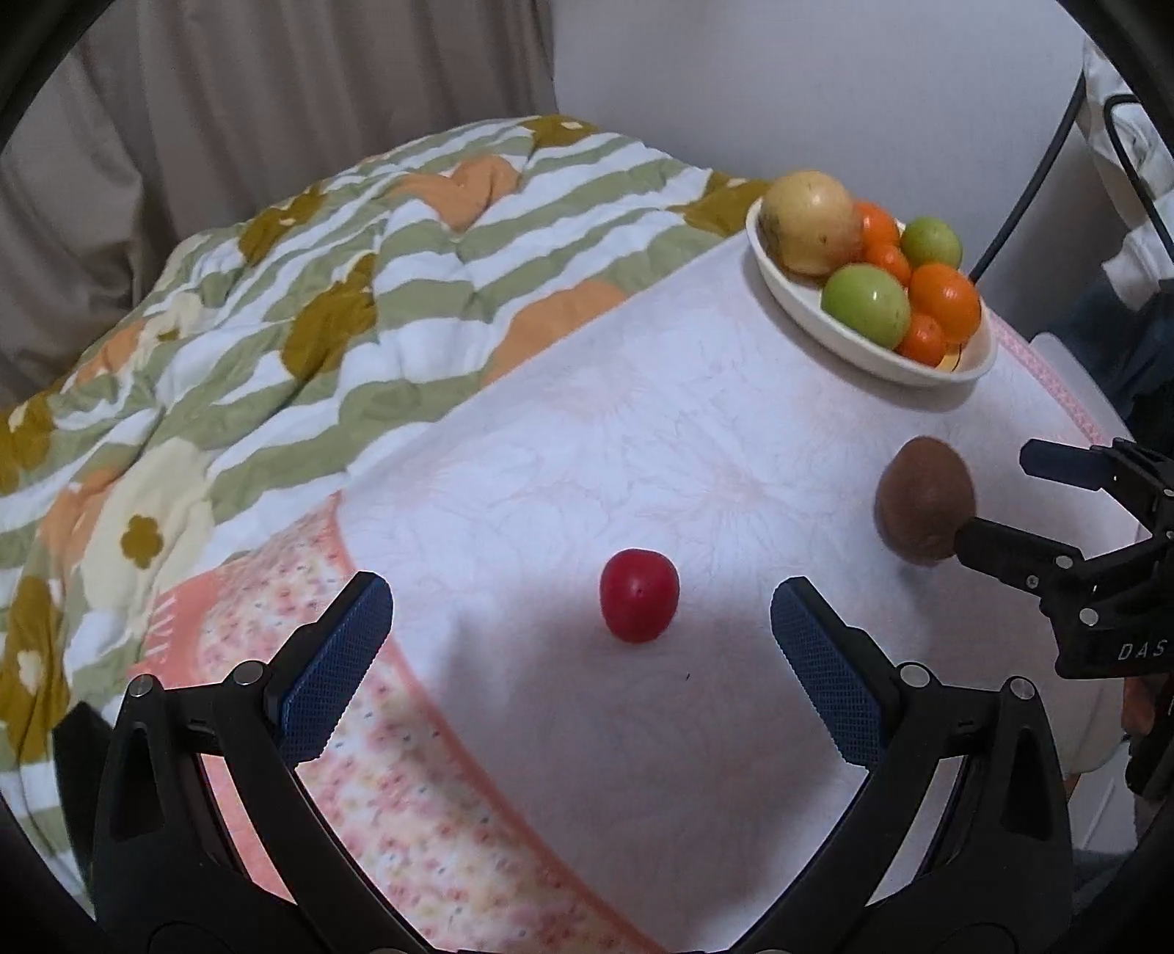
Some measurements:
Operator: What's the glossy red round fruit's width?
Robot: about 29 mm
